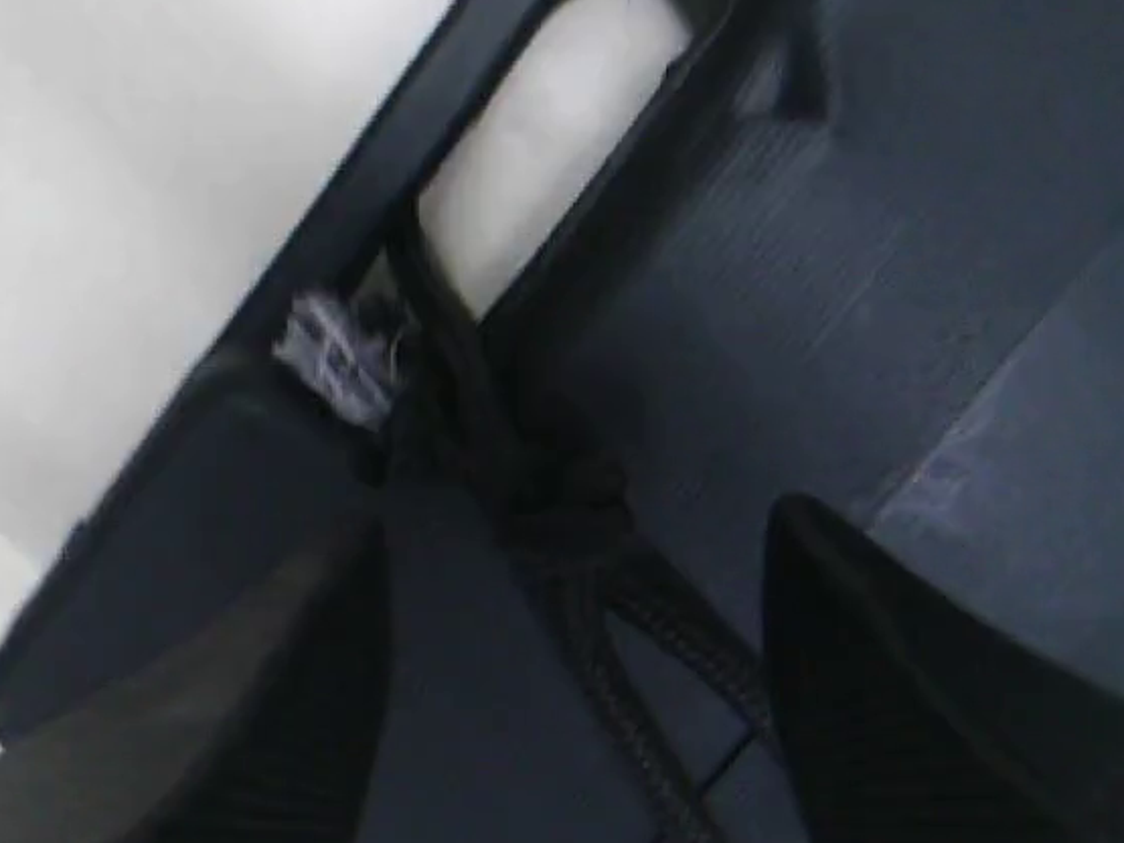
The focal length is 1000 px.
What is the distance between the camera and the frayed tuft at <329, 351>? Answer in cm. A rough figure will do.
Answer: 16
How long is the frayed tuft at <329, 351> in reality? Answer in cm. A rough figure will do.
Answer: 2
